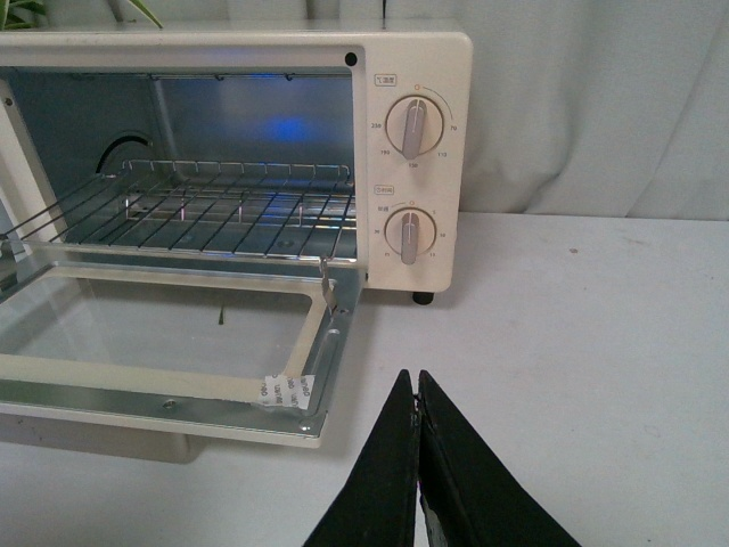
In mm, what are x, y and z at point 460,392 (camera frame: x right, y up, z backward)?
(64, -76, -303)

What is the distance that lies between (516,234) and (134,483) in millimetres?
417

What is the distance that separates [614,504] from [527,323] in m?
0.154

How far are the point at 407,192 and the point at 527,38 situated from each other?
25.0 cm

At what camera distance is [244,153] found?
0.500 metres

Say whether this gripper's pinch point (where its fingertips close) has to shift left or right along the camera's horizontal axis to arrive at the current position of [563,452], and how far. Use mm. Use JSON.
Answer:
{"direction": "right", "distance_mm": 108}

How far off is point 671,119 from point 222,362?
0.489m

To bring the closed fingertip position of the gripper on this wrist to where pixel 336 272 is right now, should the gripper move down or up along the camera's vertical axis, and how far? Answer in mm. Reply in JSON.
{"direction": "up", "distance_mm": 27}

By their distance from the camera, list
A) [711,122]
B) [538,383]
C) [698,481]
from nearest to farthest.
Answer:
[698,481]
[538,383]
[711,122]

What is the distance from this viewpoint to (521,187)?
1.706ft

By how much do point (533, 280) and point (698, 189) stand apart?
0.815 feet

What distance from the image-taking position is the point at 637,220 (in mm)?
517

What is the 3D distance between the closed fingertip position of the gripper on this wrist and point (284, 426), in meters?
0.142

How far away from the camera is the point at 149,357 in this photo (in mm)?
331

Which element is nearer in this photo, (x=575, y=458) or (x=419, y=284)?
(x=575, y=458)

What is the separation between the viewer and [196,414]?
0.233m

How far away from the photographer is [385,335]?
1.153 ft

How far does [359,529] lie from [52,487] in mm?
265

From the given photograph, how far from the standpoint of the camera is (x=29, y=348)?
0.336 metres

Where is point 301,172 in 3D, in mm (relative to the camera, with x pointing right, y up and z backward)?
(-70, 116, -495)

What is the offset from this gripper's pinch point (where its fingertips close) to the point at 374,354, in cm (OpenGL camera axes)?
(-0.1, -3.3, -23.3)

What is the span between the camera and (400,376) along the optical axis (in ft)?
0.309

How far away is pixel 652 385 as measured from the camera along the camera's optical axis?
306 mm

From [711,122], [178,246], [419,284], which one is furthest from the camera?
[711,122]

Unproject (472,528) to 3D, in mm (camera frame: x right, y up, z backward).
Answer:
(14, -33, -60)

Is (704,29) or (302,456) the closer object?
(302,456)

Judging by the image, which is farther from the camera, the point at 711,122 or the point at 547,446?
the point at 711,122
